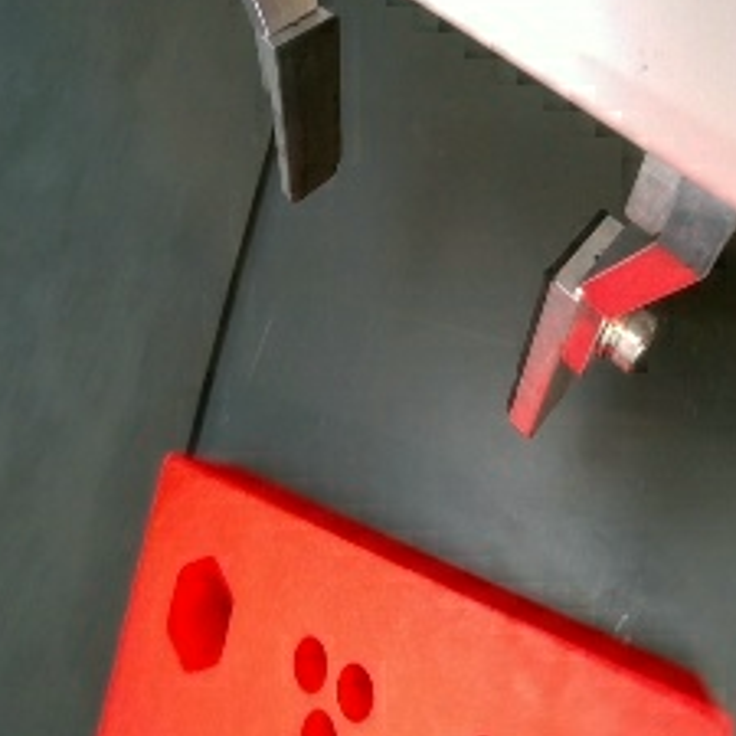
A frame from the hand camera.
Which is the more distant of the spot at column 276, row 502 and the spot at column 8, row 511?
The spot at column 8, row 511
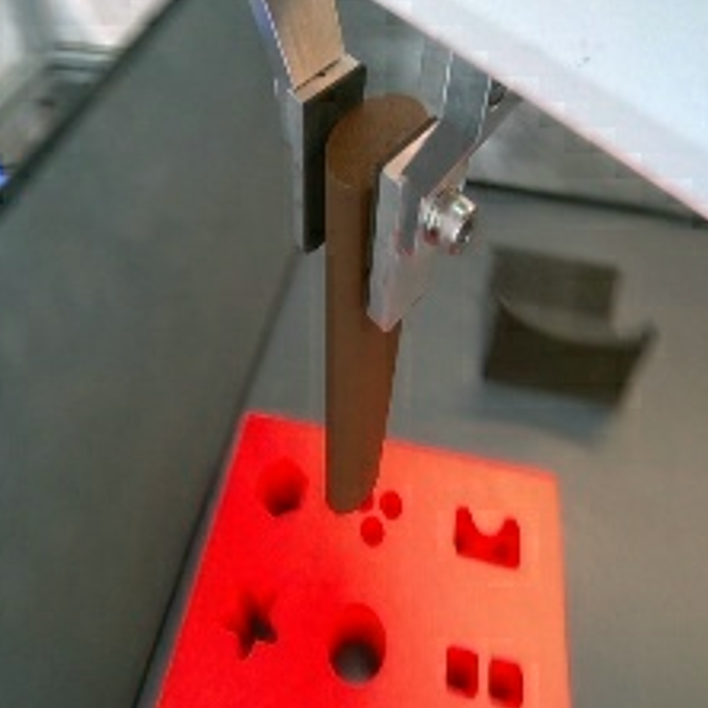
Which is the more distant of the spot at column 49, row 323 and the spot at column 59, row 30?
The spot at column 59, row 30
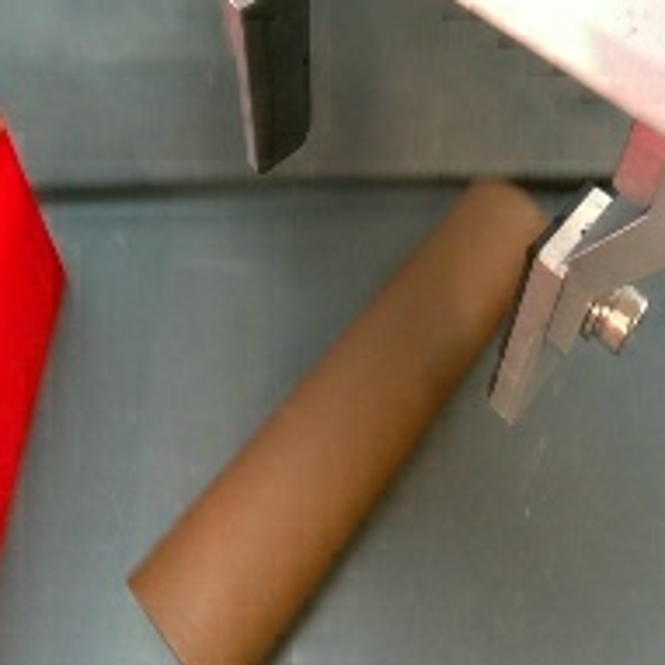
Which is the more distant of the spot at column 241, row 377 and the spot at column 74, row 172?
The spot at column 74, row 172
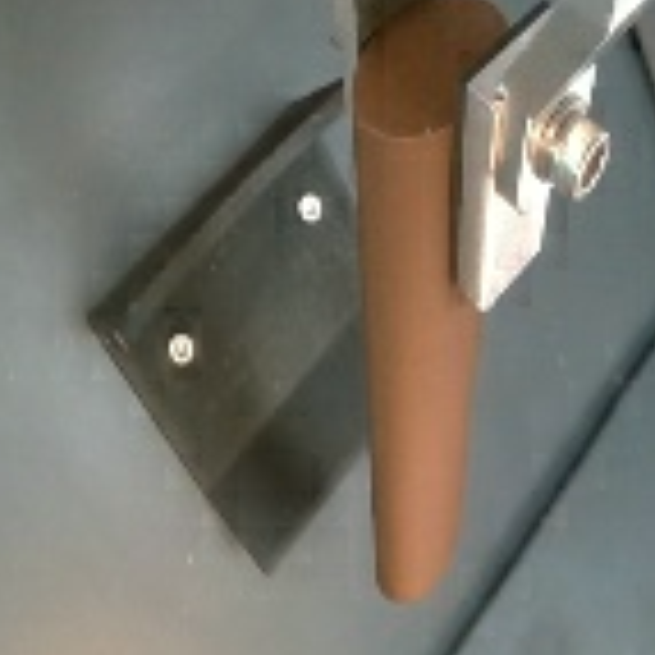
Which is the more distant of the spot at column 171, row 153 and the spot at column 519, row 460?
The spot at column 519, row 460
